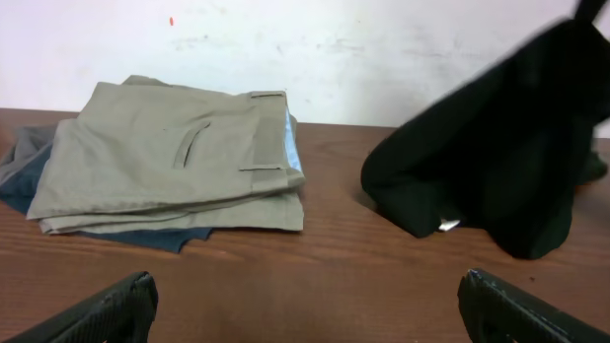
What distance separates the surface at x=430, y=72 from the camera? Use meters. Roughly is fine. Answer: 0.57 m
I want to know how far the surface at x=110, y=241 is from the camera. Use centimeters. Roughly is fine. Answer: 33 cm
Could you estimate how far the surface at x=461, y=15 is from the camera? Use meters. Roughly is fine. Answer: 0.52 m
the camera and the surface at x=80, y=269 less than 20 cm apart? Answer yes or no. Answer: no
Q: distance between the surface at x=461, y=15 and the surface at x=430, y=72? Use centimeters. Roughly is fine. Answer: 10 cm
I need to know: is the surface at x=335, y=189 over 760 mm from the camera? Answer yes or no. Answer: no
